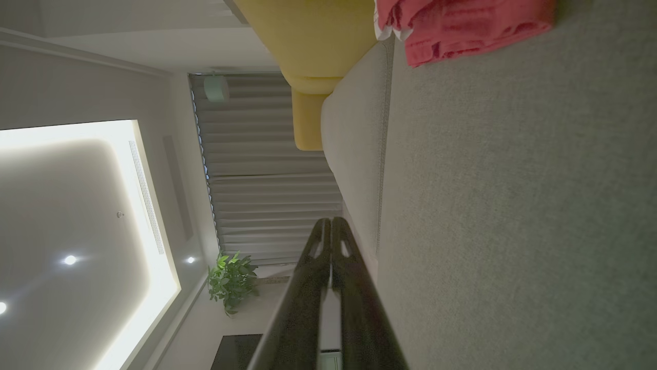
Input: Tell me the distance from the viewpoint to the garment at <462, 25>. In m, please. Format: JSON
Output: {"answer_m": 0.151}
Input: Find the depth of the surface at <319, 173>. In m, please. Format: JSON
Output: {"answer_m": 3.743}
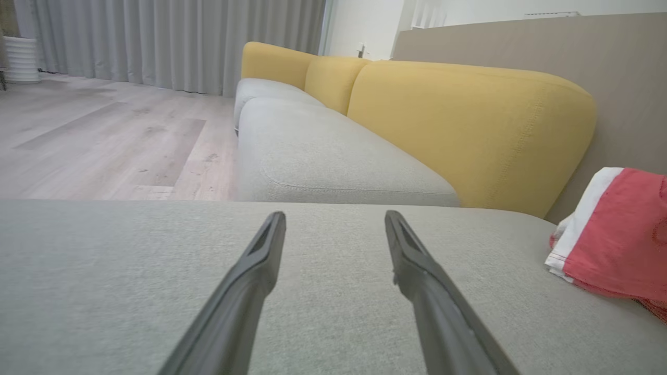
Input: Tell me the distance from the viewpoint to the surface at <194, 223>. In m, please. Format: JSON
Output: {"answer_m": 0.276}
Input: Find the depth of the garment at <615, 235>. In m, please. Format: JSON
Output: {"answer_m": 0.277}
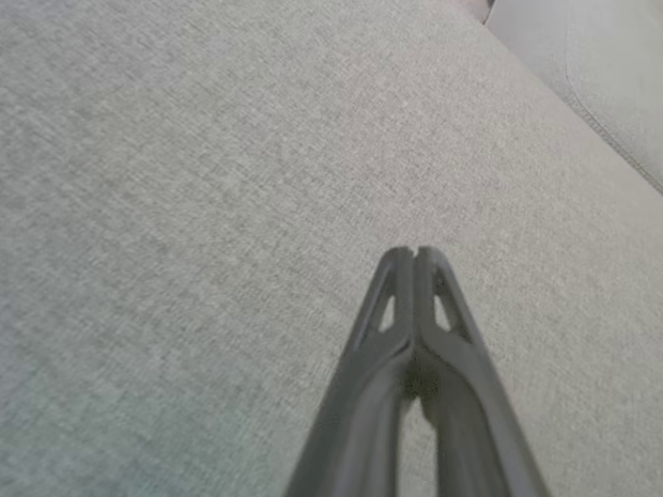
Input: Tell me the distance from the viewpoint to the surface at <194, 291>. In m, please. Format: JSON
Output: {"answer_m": 0.137}
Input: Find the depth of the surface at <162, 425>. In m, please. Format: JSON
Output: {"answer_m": 0.121}
